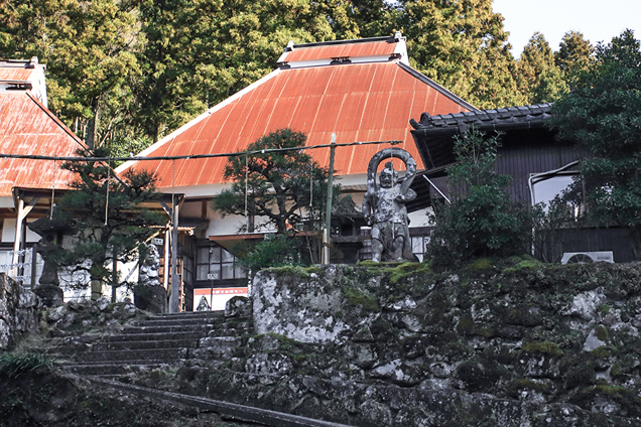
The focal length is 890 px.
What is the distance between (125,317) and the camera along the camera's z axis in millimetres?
14137

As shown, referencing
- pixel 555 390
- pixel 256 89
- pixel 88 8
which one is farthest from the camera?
pixel 88 8

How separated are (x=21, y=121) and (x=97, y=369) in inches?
588

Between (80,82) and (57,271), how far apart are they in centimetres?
1495

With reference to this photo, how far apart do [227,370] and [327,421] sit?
6.19 feet

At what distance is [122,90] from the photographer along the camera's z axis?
108 ft

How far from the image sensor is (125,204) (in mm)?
17124

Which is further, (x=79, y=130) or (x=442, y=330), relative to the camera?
(x=79, y=130)

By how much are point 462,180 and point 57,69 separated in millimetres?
21828

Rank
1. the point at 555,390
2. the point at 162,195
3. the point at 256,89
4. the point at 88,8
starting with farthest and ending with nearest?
the point at 88,8 > the point at 256,89 > the point at 162,195 > the point at 555,390

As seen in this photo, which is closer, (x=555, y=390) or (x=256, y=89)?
(x=555, y=390)

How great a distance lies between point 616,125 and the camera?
12.2 metres

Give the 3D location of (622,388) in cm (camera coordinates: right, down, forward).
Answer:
(325, 188, 955)

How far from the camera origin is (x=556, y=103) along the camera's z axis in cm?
1311

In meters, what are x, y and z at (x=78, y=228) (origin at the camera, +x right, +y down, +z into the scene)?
(-4.62, 0.27, 17.44)

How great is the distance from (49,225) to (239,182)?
4.19 m

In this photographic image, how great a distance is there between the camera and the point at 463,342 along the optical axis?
35.2 feet

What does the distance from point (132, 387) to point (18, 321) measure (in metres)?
2.97

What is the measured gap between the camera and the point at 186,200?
2263 centimetres

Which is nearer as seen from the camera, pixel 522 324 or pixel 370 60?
pixel 522 324

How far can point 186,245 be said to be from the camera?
2262 centimetres

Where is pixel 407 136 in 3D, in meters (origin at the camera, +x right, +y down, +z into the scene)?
(2.14, -1.90, 21.84)

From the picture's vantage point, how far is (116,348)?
13122mm
